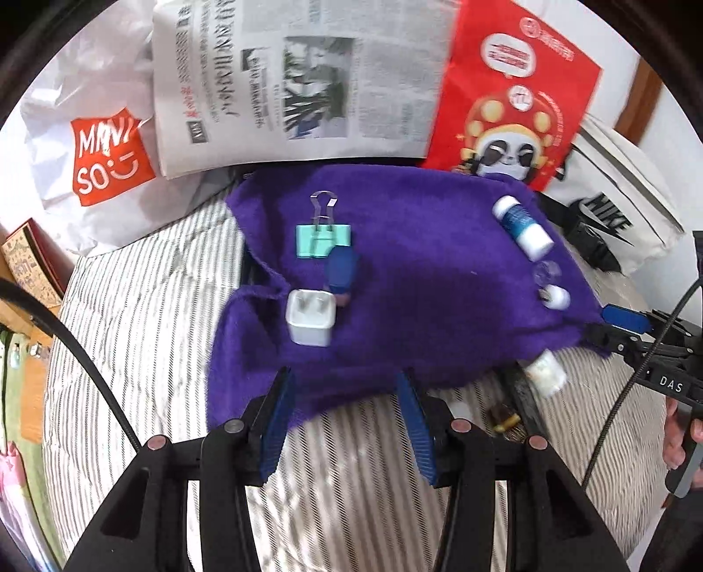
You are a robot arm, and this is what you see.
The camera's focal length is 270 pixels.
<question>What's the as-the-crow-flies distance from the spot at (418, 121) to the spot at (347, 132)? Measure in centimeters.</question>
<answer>Just about 7.7 centimetres.</answer>
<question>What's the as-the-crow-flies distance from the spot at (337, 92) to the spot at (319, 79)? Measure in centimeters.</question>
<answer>Just about 2.1 centimetres.</answer>
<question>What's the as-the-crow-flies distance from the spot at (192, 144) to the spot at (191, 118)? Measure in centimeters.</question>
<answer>Just about 2.4 centimetres.</answer>
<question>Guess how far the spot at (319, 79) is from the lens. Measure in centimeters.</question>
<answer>Its depth is about 17.3 centimetres.</answer>
